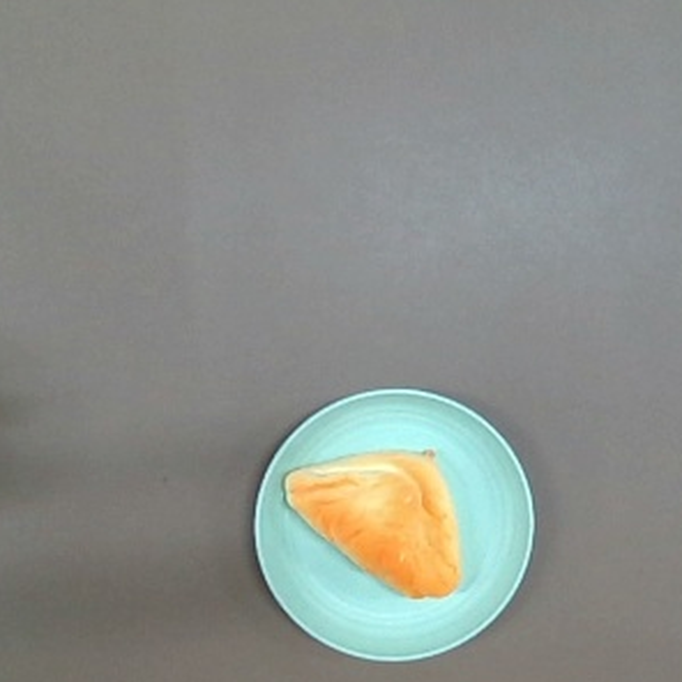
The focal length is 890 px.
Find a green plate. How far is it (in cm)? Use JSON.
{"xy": [501, 489], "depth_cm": 64.9}
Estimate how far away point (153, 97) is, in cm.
61.2
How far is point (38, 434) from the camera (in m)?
0.634
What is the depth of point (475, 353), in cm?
64.5
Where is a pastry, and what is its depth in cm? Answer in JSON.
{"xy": [379, 524], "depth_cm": 61.4}
